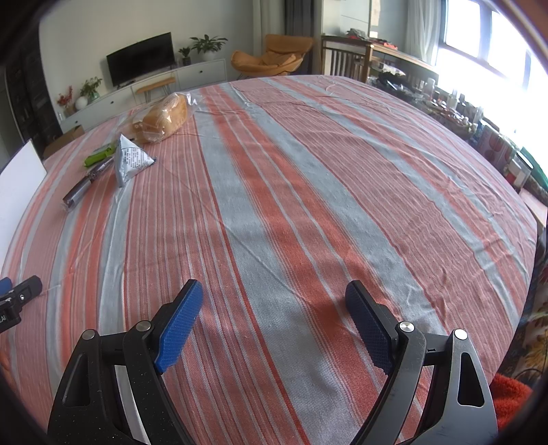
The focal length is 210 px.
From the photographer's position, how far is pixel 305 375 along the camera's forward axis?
8.9cm

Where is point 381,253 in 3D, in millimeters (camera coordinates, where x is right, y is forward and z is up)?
(77, 134, -18)

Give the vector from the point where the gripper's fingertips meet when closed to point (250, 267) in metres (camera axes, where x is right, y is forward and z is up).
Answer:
(-0.014, 0.002, 0.011)

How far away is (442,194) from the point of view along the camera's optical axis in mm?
174

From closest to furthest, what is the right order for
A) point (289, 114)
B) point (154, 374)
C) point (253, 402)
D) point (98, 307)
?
1. point (154, 374)
2. point (253, 402)
3. point (98, 307)
4. point (289, 114)

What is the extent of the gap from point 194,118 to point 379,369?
0.374 meters

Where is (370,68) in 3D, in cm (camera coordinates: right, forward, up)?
(85.7, 128.8, 135.8)

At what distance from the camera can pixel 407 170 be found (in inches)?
7.78

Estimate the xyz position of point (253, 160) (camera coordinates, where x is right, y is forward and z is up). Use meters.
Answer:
(-0.017, 0.205, 0.067)

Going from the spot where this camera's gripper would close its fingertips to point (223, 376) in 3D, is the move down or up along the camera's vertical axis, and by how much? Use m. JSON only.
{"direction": "down", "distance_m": 0.041}

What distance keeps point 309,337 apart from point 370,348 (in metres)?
0.037

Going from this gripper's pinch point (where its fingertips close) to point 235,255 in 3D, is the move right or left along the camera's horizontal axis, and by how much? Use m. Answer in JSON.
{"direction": "left", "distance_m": 0.024}

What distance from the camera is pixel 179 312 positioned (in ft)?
0.267

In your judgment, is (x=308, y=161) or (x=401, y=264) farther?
(x=308, y=161)

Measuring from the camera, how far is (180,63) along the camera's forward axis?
185.1 centimetres

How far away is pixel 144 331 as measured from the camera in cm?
6.3

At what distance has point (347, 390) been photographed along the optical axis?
8.1cm

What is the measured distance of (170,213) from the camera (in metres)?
0.162

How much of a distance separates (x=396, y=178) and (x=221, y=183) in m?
0.174

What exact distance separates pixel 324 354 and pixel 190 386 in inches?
2.92

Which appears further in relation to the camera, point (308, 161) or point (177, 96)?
point (177, 96)

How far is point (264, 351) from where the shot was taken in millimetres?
98

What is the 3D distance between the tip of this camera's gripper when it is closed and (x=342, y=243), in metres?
0.056

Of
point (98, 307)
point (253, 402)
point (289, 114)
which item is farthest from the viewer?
point (289, 114)

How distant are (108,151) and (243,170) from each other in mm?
231

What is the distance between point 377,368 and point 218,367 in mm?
87

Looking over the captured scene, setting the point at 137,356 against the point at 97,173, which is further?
the point at 97,173
